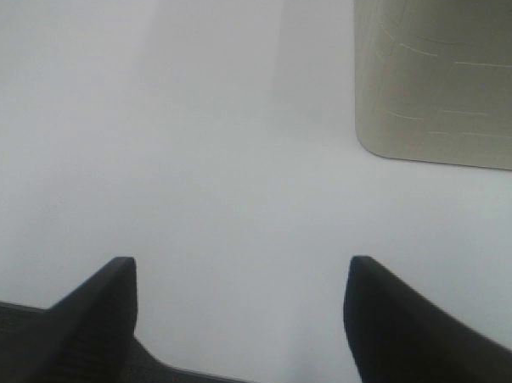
To aim the arm at the beige basket at <436, 72>, jog it 13.9 cm right and 3.4 cm up.
Ignoring sideways offset, the beige basket at <436, 72> is ahead of the fingertips along the approach axis by 19.9 cm.
